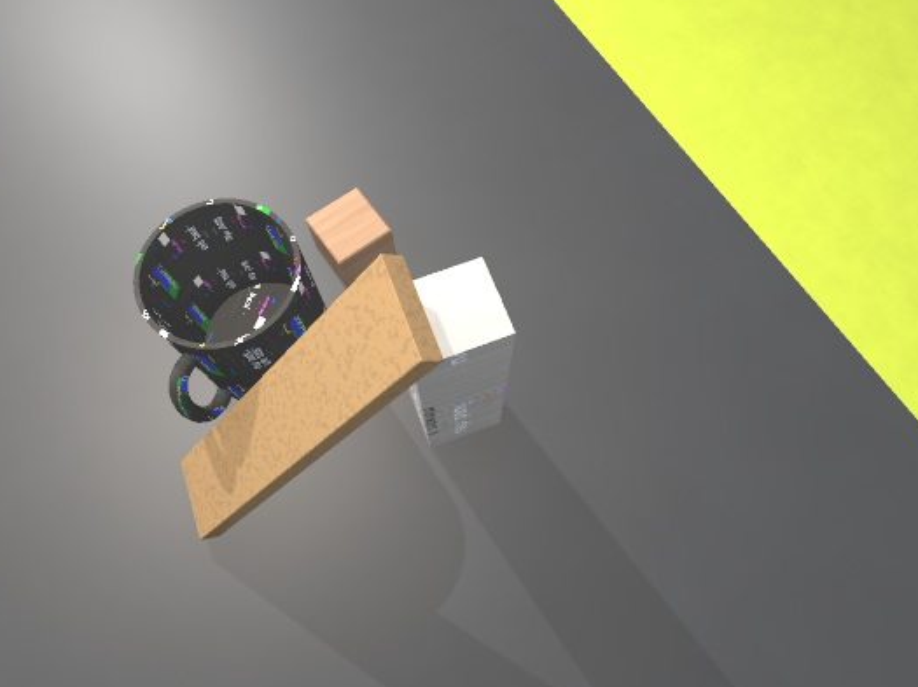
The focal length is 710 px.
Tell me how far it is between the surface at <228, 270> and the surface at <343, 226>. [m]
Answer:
0.082
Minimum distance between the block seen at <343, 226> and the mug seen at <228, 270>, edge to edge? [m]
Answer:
0.020
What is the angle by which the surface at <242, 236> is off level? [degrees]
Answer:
90
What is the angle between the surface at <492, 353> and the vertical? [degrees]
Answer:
0
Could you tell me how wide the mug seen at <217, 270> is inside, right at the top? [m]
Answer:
0.086
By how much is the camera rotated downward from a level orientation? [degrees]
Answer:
69
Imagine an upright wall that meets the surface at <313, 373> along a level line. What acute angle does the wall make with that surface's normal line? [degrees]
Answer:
48
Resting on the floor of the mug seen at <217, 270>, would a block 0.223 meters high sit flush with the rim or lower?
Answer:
no
